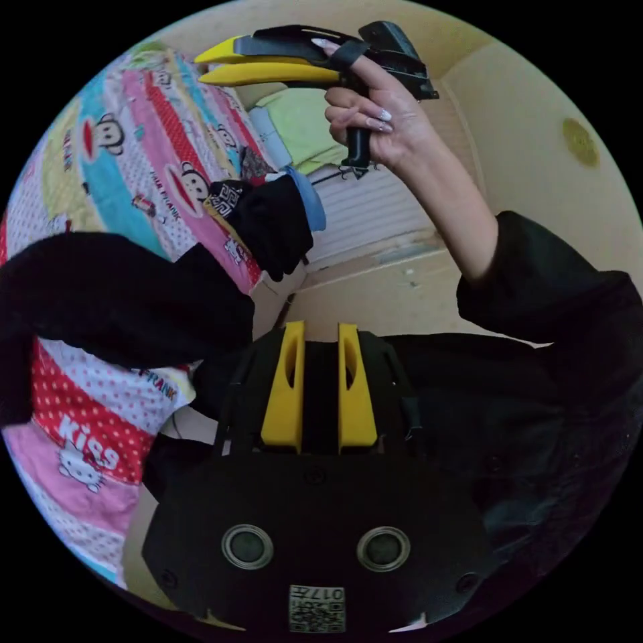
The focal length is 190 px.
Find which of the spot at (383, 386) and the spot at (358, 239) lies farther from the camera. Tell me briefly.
Farther: the spot at (358, 239)
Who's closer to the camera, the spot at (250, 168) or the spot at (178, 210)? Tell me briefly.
Looks like the spot at (178, 210).
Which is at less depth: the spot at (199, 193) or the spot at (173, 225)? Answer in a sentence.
It looks like the spot at (173, 225) is nearer.
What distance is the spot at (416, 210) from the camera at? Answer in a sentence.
I'd estimate 1632 millimeters.
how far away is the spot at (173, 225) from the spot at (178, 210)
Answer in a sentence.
It's about 48 millimeters.
